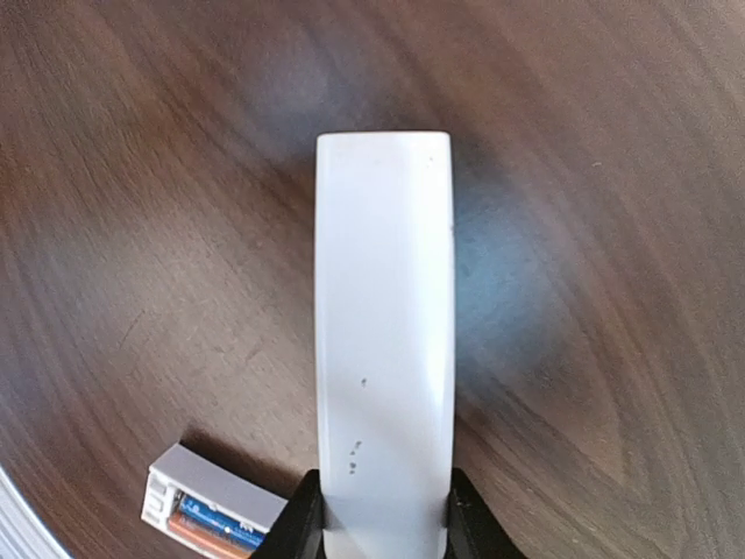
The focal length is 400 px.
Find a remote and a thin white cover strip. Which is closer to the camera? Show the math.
Remote: at (204, 495), depth ≈ 10.9 cm
Thin white cover strip: at (383, 327), depth ≈ 7.8 cm
Comparison: 7.8 < 10.9
Answer: thin white cover strip
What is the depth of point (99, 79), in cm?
12.2
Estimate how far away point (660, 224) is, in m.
0.12
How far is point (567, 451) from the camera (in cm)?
12.3
